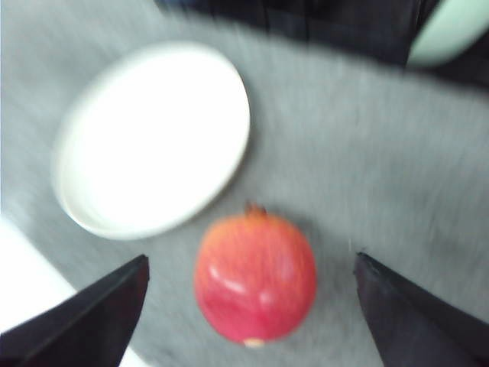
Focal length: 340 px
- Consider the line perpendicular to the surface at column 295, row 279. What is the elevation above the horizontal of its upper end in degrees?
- 35 degrees
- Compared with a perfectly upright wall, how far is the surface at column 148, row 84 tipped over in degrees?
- 53 degrees
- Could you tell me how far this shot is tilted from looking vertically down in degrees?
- 31 degrees
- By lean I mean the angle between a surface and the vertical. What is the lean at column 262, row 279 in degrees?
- 66 degrees
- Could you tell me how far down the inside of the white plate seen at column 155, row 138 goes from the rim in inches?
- 0.8 in
